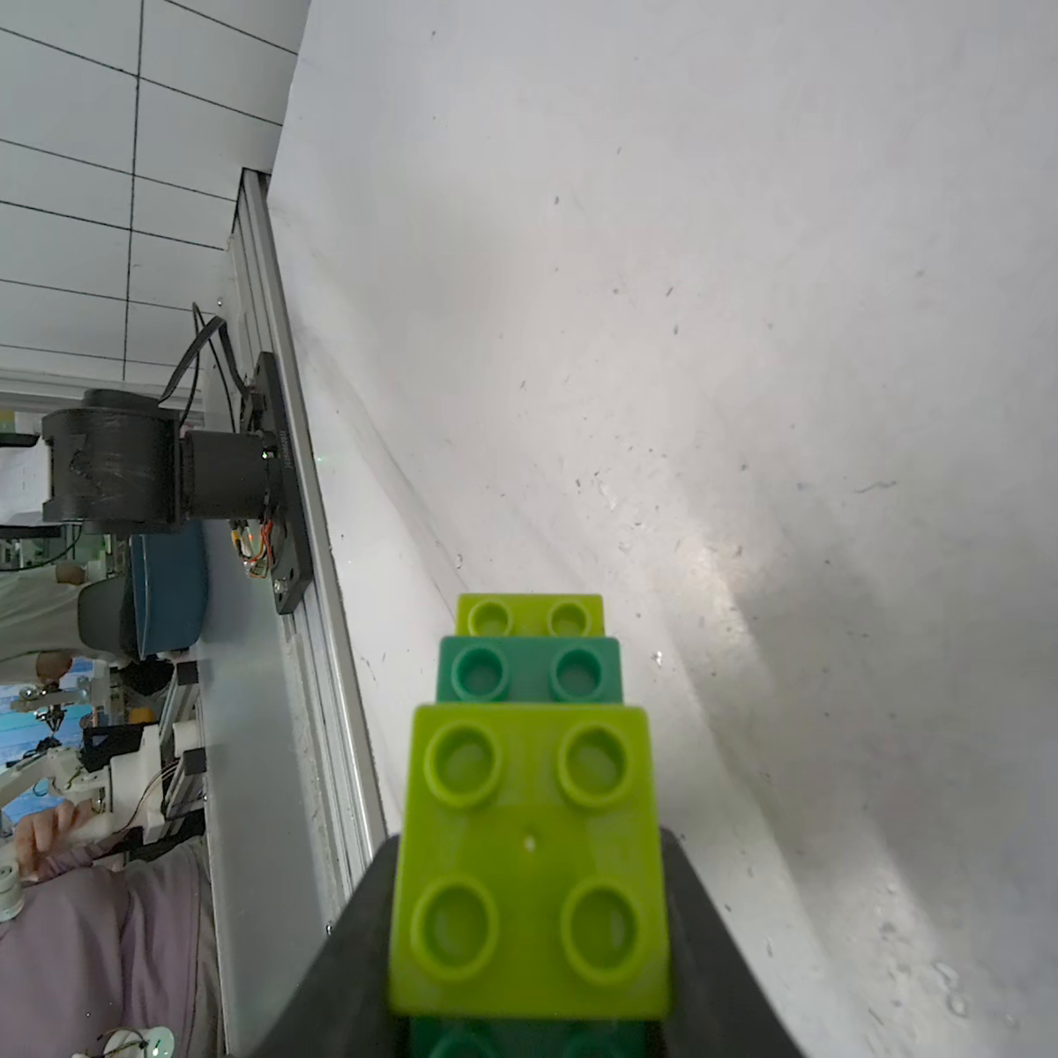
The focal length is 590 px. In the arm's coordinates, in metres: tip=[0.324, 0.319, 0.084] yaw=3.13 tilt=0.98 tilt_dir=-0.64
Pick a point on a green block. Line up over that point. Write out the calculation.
Green block: pixel (526, 931)
Going straight down, the gripper lands at: (763, 769)
Gap right in the image ≈ 0.018 m (measured in the arm's xy plane; from this camera angle, the point appears left of the landing spot)
Gap up in the image ≈ 0.004 m
Image right, in the arm's axes = (cos(yaw), sin(yaw)) = (cos(3.13), sin(3.13)) = (-1.000, 0.012)
Image up, in the arm's axes = (-sin(yaw), cos(yaw)) = (-0.012, -1.000)
Move = gap right * image right + gap up * image up = 0.018 * (-1.000, 0.012) + 0.004 * (-0.012, -1.000) = (-0.018, -0.004) m
Goal = tip + move = (0.324, 0.319) + (-0.018, -0.004) = (0.306, 0.315) m
Distance to move = sqrt((-0.018)^2 + (-0.004)^2) = 0.018 m
Lined up to begin with (within 0.02 m)? 0.018 < 0.02, so yes
